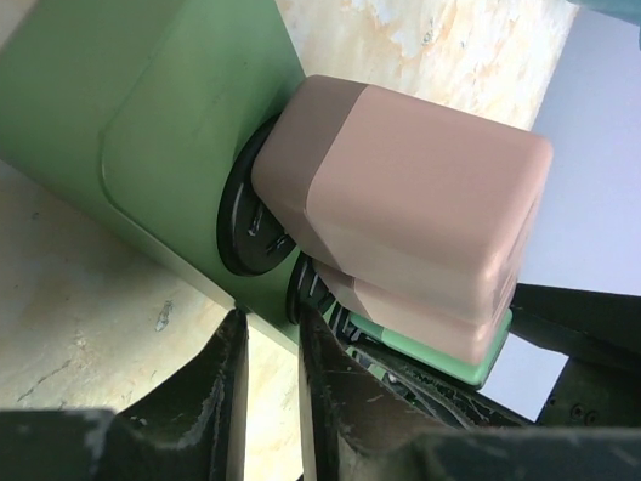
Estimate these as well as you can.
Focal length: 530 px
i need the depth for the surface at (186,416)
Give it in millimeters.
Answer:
I'd estimate 73 mm.
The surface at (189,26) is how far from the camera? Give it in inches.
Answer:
3.0 in from the camera.
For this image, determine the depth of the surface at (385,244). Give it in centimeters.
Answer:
Somewhere near 9.1 cm.
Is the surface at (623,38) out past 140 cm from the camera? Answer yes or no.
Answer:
no
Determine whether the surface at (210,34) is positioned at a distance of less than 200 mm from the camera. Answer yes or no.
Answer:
yes
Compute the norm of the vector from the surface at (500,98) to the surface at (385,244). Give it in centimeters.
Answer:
Straight line: 37.1 cm.
